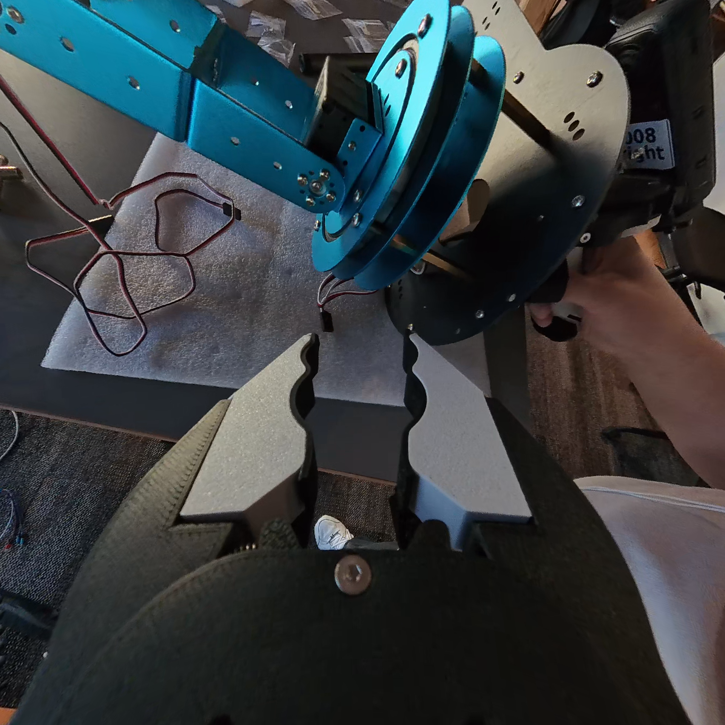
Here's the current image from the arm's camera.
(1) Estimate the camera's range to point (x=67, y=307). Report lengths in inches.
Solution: Roughly 7.4 in.
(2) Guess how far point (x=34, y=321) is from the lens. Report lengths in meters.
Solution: Roughly 0.181 m.
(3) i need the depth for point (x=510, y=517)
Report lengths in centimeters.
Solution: Roughly 6.2 cm.
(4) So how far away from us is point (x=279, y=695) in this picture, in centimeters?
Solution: Roughly 3.9 cm.
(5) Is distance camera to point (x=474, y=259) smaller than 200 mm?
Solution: Yes.
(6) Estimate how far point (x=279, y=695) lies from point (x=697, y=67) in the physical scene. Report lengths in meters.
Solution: Roughly 0.297 m.
